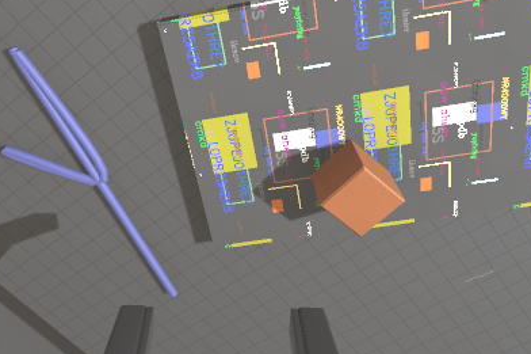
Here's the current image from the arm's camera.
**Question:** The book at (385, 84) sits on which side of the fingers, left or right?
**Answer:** right

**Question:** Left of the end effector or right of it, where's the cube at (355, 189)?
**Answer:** right

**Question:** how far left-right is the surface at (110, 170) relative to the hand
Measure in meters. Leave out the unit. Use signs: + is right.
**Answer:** -0.060

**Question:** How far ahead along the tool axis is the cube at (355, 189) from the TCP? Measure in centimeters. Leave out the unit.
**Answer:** 6.7

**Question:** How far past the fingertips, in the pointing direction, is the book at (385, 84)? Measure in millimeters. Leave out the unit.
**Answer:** 95

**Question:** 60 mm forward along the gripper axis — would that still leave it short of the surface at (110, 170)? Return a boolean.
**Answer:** True

